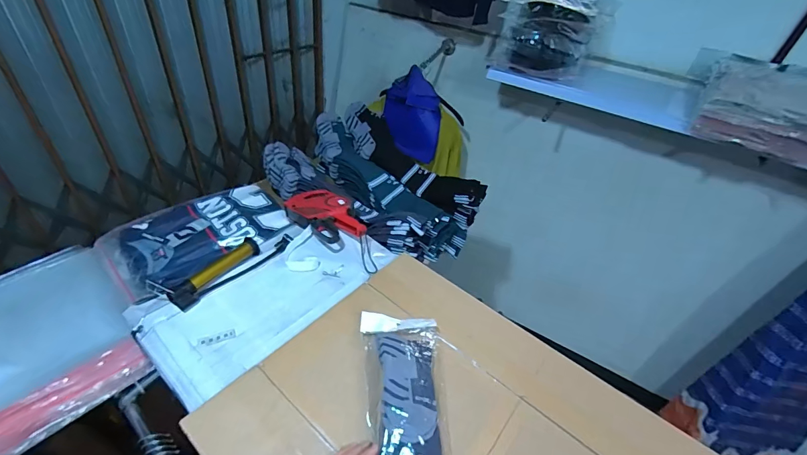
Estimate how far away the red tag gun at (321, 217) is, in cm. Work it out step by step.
Edges: (296, 194), (364, 236)
True size ~ 19.0 cm
Apparent size = sqrt((364 - 296)**2 + (236 - 194)**2) = 80 px
Focal length ~ 380 px
Distance = focal length * true size / apparent size = 380 * 19.0 / 80 = 90.2 cm
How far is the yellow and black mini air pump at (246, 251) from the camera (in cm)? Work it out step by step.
Edges: (173, 304), (287, 234)
True size ~ 27.1 cm
Apparent size = sqrt((287 - 173)**2 + (304 - 234)**2) = 134 px
Distance = focal length * true size / apparent size = 380 * 27.1 / 134 = 76.9 cm
